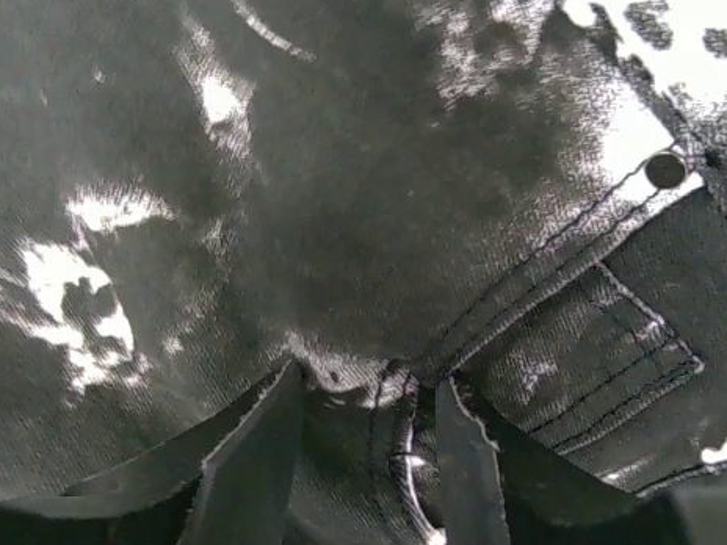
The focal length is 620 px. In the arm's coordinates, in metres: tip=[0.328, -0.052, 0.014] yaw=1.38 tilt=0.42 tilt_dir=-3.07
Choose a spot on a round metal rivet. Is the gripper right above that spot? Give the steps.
Round metal rivet: pixel (665, 169)
Spot straight below the gripper: (366, 379)
Gap right in the image ≈ 0.058 m
Gap up in the image ≈ 0.055 m
Image right, in the arm's axes = (cos(yaw), sin(yaw)) = (cos(1.38), sin(1.38)) = (0.190, 0.982)
Image up, in the arm's axes = (-sin(yaw), cos(yaw)) = (-0.982, 0.190)
Move = gap right × image right + gap up × image up = 0.058 × (0.190, 0.982) + 0.055 × (-0.982, 0.190) = (-0.043, 0.067) m
Goal = tip + move = (0.328, -0.052) + (-0.043, 0.067) = (0.285, 0.015) m
Length of the move = √((-0.043)² + 0.067²) = 0.080 m
Lined up (within 0.02 m)? 0.080 ≥ 0.02, so no
